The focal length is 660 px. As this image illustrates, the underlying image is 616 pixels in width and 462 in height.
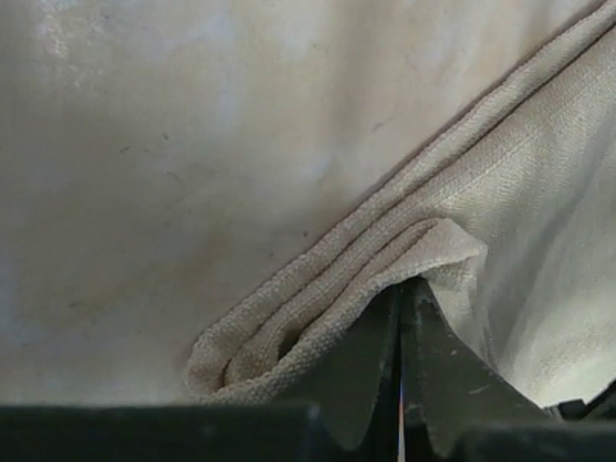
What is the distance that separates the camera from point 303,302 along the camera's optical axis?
13.0cm

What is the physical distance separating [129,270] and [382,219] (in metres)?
0.055

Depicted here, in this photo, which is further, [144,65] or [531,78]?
[531,78]

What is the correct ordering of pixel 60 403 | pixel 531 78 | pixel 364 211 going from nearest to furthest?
1. pixel 60 403
2. pixel 364 211
3. pixel 531 78

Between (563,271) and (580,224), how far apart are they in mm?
19

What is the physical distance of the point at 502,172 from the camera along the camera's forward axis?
6.01 inches

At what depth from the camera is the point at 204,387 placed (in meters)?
0.126

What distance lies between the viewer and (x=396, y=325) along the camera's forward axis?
112 millimetres

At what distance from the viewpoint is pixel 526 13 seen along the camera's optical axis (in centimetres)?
14.5

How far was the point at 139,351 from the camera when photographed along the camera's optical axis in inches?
4.51

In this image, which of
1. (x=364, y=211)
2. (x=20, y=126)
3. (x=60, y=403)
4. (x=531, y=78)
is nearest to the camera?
(x=20, y=126)

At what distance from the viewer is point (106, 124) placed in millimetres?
92

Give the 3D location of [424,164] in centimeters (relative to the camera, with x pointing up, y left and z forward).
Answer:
(1.5, -2.6, 14.2)

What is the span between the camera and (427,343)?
0.334ft

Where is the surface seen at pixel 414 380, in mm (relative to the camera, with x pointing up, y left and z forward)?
(-20, -14, 88)

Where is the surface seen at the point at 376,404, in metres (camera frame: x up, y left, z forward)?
(-0.021, -0.009, 0.081)

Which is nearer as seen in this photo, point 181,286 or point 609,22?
point 181,286

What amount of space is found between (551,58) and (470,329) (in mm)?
75

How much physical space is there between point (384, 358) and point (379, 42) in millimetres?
57

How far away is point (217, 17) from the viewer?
0.095 metres

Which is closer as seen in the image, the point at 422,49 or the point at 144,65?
the point at 144,65
